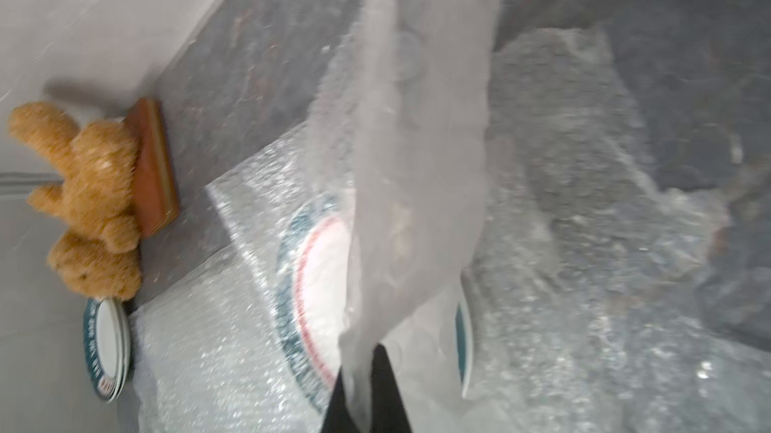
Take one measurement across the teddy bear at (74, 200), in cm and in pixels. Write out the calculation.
Actual span ≈ 25.8 cm
Edges: (72, 118), (77, 292)
Apparent span = √((77 - 72)² + (292 - 118)²) = 174 px
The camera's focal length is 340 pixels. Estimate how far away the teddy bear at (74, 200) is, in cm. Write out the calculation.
Distance = focal length × actual span / apparent span = 340 × 25.8 / 174 = 50.4 cm
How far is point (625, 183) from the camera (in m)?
0.20
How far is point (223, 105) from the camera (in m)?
0.45
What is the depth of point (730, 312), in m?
0.18
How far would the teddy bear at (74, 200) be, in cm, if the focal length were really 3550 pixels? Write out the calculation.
Distance = focal length × actual span / apparent span = 3550 × 25.8 / 174 = 526.4 cm
